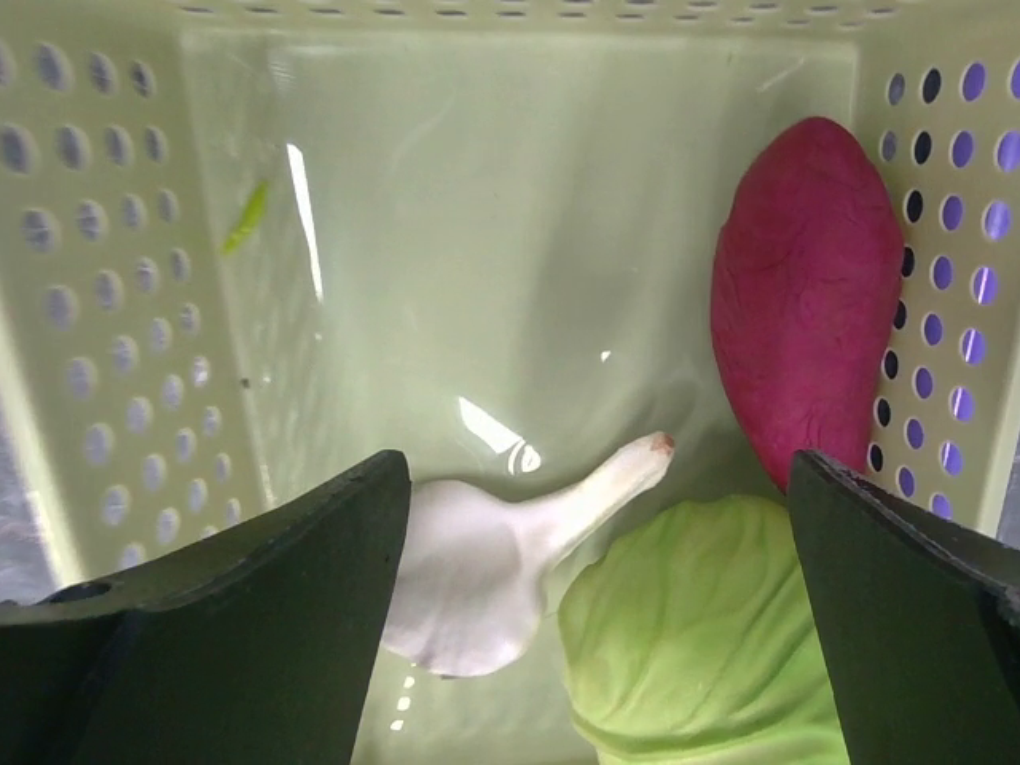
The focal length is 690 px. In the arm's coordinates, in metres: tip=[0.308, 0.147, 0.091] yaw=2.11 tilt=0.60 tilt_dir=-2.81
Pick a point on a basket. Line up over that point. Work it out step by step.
Basket: at (93, 287)
Going straight down, the gripper lands at: (567, 363)
Error right in the image ~ -0.106 m
Error up in the image ~ 0.038 m
Image right, in the arm's axes = (cos(yaw), sin(yaw)) = (cos(2.11), sin(2.11)) = (-0.513, 0.858)
Image up, in the arm's axes = (-sin(yaw), cos(yaw)) = (-0.858, -0.513)
Move = error right * image right + error up * image up = -0.106 * (-0.513, 0.858) + 0.038 * (-0.858, -0.513) = (0.022, -0.110) m
New position = tip + move = (0.308, 0.147) + (0.022, -0.110) = (0.330, 0.037) m
Distance to move = sqrt(0.022**2 + (-0.110)**2) = 0.112 m
Already lined up (within 0.02 m)? 0.112 >= 0.02, so no
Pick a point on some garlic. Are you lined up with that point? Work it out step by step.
Garlic: at (467, 566)
Going straight down, the gripper lands at: (567, 363)
Error right in the image ~ -0.035 m
Error up in the image ~ -0.056 m
Image right, in the arm's axes = (cos(yaw), sin(yaw)) = (cos(2.11), sin(2.11)) = (-0.513, 0.858)
Image up, in the arm's axes = (-sin(yaw), cos(yaw)) = (-0.858, -0.513)
Move = error right * image right + error up * image up = -0.035 * (-0.513, 0.858) + (-0.056) * (-0.858, -0.513) = (0.066, -0.001) m
New position = tip + move = (0.308, 0.147) + (0.066, -0.001) = (0.374, 0.146) m
Distance to move = sqrt(0.066**2 + (-0.001)**2) = 0.066 m
Lined up (within 0.02 m)? 0.066 >= 0.02, so no
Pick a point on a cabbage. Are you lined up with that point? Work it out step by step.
Cabbage: at (698, 622)
Going straight down, the gripper lands at: (567, 363)
Error right in the image ~ 0.028 m
Error up in the image ~ -0.054 m
Image right, in the arm's axes = (cos(yaw), sin(yaw)) = (cos(2.11), sin(2.11)) = (-0.513, 0.858)
Image up, in the arm's axes = (-sin(yaw), cos(yaw)) = (-0.858, -0.513)
Move = error right * image right + error up * image up = 0.028 * (-0.513, 0.858) + (-0.054) * (-0.858, -0.513) = (0.032, 0.052) m
New position = tip + move = (0.308, 0.147) + (0.032, 0.052) = (0.340, 0.199) m
Distance to move = sqrt(0.032**2 + 0.052**2) = 0.061 m
Lined up (within 0.02 m)? 0.061 >= 0.02, so no
